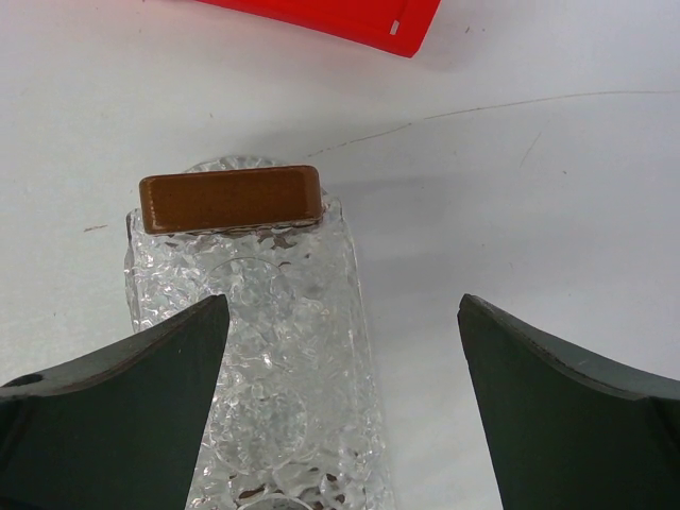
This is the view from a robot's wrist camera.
> distance camera pixel x=88, y=290
(Unit: centimetres)
approximately 20.3 cm
> So how far is pixel x=73, y=17 from pixel x=471, y=330? (Unit: centimetres)
approximately 23.4 cm
> Need to know how much deeper pixel x=517, y=245 is than pixel x=222, y=489. (Unit: centimetres)
approximately 3.9 cm
> What's nearer the camera in this picture, pixel x=73, y=17 or pixel x=471, y=330?
pixel x=471, y=330
> What's the distance from my viewpoint to pixel x=441, y=177? (Unit: centimetres)
approximately 24.4 cm
> Let me know the depth of pixel x=388, y=377. (Unit: centimetres)
approximately 23.7 cm
